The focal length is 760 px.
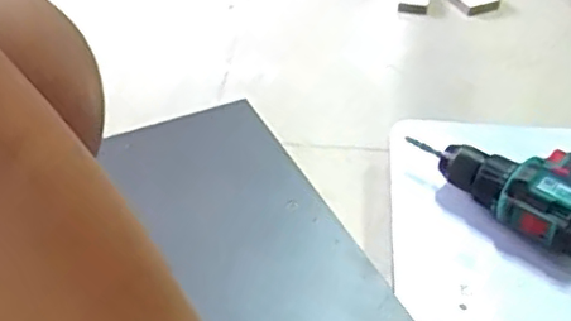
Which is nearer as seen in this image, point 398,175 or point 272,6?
point 398,175

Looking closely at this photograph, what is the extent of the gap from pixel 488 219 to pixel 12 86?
47.7 cm

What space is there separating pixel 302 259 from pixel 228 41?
0.843 meters

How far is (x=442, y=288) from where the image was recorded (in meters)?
0.614

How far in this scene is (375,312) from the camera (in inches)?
19.75

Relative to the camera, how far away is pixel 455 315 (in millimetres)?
592

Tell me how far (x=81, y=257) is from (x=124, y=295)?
24 millimetres

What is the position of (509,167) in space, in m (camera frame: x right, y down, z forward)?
(0.191, 0.006, 0.642)

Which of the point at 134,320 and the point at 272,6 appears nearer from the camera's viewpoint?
the point at 134,320

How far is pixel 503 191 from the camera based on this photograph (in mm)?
634

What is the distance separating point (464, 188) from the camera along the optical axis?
669 mm

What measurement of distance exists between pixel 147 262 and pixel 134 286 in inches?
0.44

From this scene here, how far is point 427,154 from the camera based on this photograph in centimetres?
70.0

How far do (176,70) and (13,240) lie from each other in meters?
1.208

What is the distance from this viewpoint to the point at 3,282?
0.903ft

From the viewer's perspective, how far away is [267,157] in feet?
1.989

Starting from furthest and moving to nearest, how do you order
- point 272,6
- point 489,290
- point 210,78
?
point 272,6 → point 210,78 → point 489,290

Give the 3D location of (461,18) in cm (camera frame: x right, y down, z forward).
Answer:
(32.7, -26.3, 139.0)

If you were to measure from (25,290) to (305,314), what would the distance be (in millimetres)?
262

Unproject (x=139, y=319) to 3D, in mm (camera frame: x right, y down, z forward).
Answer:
(-56, 61, 294)

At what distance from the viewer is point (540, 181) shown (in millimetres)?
626

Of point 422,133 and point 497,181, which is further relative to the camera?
point 422,133

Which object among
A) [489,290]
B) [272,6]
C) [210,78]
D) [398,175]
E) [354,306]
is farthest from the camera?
[272,6]
